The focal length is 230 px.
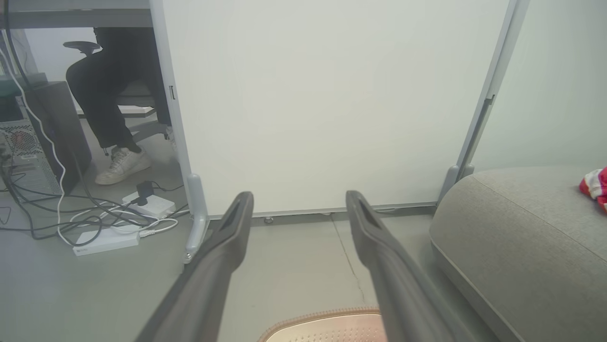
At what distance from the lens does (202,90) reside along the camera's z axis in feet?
1.960

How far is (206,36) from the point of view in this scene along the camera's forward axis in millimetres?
544

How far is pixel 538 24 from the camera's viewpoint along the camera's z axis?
67.3cm

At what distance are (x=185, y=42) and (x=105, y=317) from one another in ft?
2.242

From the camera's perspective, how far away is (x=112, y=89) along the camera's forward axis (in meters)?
0.953

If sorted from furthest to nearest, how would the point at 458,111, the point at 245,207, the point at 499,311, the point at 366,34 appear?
the point at 458,111 → the point at 366,34 → the point at 499,311 → the point at 245,207

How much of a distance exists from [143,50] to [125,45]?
69mm

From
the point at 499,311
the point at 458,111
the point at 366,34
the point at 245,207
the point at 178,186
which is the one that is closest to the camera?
the point at 245,207

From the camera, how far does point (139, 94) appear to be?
1.017 meters

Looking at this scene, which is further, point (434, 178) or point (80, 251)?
point (434, 178)

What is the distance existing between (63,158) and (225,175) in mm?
853

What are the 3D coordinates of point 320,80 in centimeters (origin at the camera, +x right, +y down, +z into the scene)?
(5.1, -23.2, 63.9)

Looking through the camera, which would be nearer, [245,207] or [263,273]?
[245,207]

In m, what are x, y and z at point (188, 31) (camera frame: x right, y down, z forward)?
(-0.265, -0.313, 0.533)

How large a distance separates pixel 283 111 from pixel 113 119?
2.782ft

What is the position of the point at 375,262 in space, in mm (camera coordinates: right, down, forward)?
(22, 29, 69)

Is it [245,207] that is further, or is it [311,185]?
[311,185]

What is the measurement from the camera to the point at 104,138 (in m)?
1.006

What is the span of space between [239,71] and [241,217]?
1.923 feet

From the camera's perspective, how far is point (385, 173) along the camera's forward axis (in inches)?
32.45

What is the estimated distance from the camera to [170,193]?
1.050 metres

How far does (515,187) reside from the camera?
484 mm

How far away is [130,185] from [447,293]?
51.87 inches
